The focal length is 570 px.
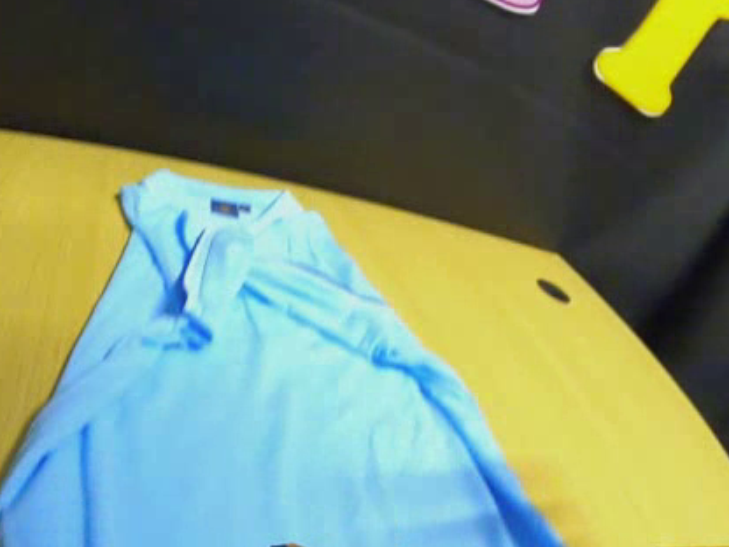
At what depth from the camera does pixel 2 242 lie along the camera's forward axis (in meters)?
0.321

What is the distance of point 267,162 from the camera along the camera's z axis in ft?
1.932

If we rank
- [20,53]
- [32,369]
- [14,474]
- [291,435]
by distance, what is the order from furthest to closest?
[20,53]
[291,435]
[32,369]
[14,474]

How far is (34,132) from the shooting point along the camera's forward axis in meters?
0.473

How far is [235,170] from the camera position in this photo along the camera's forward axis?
585mm

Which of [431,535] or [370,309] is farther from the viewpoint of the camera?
[370,309]

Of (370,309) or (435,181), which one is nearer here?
(370,309)

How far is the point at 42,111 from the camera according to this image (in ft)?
1.515

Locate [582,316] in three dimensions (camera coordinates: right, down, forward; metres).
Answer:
(0.287, 0.055, 0.684)

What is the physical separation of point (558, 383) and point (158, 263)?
1.228 feet

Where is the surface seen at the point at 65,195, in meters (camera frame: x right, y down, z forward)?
(-0.241, -0.077, 0.409)

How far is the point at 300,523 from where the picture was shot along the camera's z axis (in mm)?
249

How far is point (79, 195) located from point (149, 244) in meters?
0.095

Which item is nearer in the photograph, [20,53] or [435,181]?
[20,53]

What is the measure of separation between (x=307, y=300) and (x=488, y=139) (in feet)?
1.237

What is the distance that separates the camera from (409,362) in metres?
0.392

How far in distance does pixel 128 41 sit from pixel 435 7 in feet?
0.989

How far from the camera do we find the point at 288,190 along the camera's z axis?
605mm

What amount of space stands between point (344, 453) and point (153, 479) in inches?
4.45

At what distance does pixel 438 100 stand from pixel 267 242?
274mm

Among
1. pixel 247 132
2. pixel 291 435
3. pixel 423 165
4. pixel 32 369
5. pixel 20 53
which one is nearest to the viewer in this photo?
pixel 32 369

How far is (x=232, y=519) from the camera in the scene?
0.232 meters

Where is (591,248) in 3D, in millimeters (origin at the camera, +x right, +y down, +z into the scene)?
(376, -49, 858)
